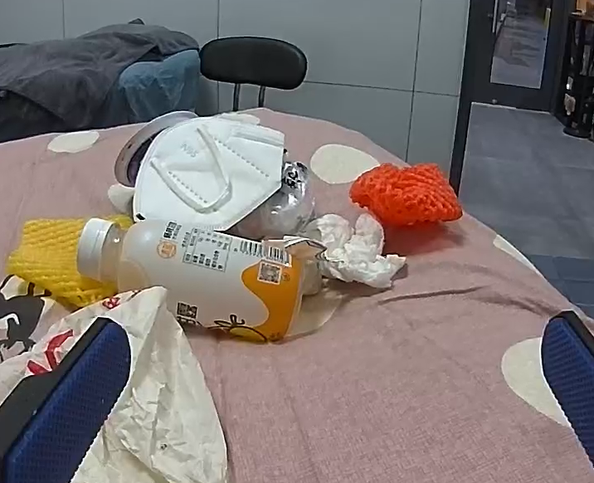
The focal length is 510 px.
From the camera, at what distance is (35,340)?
276mm

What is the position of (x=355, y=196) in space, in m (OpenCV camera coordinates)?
(0.044, -0.034, 0.381)

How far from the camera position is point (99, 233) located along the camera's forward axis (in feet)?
0.990

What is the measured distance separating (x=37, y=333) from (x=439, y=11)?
4.333 ft

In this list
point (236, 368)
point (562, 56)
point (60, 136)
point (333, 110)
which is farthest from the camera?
point (562, 56)

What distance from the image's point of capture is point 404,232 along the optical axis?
388 mm

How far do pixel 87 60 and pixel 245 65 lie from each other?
48.0cm

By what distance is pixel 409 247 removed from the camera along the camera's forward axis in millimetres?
370

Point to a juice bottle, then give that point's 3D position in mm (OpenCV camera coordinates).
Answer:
(205, 275), at (-54, 20, 294)

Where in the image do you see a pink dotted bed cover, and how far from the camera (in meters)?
(379,449), 0.204 meters

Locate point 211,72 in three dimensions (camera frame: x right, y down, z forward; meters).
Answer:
(-0.247, -0.466, 1.356)

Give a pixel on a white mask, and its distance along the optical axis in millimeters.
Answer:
(213,171), 391 millimeters

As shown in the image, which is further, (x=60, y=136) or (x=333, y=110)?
(x=333, y=110)

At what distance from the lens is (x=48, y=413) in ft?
0.277

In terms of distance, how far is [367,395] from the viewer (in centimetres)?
23.5

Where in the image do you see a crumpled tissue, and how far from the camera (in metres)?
(358, 250), 0.345 metres

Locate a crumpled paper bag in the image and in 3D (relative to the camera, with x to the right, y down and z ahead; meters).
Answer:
(147, 441), at (-0.061, 0.082, 0.189)

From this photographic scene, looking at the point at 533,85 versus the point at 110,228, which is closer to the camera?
the point at 110,228

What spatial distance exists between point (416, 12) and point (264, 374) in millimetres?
1286

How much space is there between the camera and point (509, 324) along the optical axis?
0.911 feet

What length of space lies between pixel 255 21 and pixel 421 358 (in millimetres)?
1352

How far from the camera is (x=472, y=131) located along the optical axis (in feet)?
11.567
